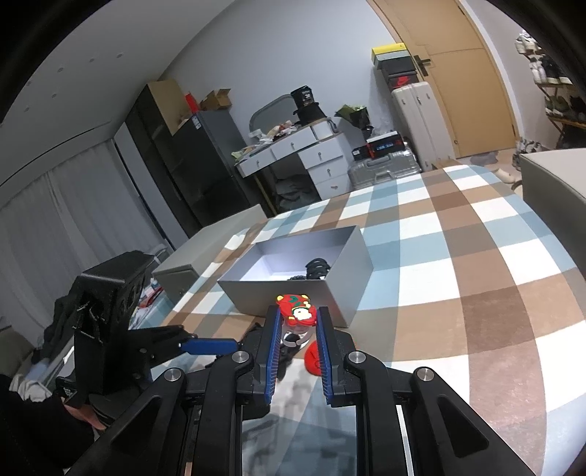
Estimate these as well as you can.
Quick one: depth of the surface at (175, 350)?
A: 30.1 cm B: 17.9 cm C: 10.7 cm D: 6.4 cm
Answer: B: 17.9 cm
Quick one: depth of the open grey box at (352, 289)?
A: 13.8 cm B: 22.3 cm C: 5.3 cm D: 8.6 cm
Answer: B: 22.3 cm
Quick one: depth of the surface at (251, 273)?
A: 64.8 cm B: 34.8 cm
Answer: B: 34.8 cm
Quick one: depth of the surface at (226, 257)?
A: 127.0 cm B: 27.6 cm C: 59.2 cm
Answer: C: 59.2 cm
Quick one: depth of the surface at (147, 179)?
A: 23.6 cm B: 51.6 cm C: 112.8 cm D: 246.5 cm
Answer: D: 246.5 cm
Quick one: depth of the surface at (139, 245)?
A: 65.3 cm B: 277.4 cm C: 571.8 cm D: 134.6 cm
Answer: B: 277.4 cm
